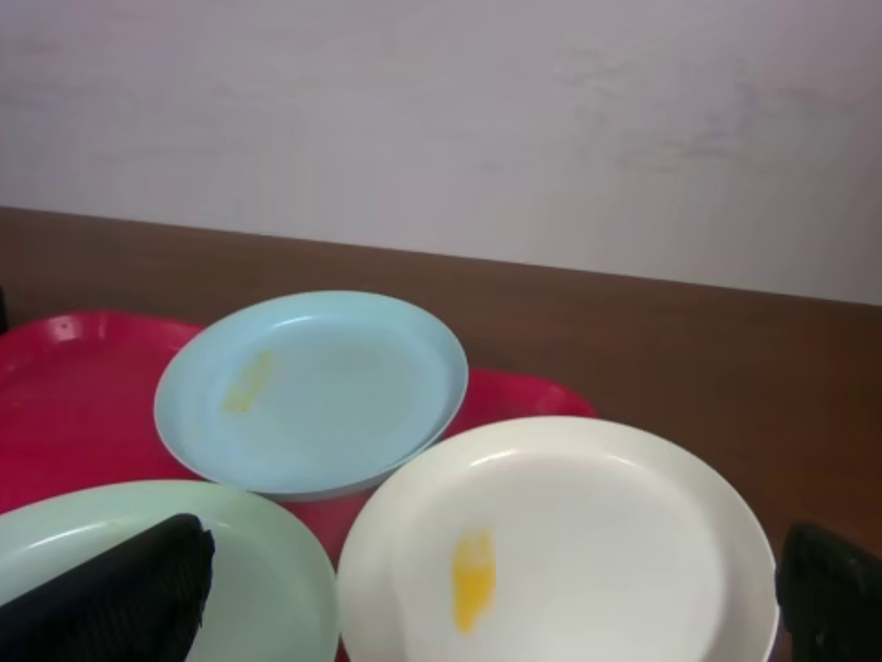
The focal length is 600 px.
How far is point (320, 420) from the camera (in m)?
0.37
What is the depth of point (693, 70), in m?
0.52
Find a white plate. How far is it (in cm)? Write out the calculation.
Location: (555, 543)
Edge pixels: (348, 539), (765, 539)
Size in the image = 765 − 348 = 417 px
Actual size ≈ 18.5 cm
Distance = focal length × actual size / size in the image = 600 × 18.5 / 417 = 26.6 cm
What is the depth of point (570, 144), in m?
0.57
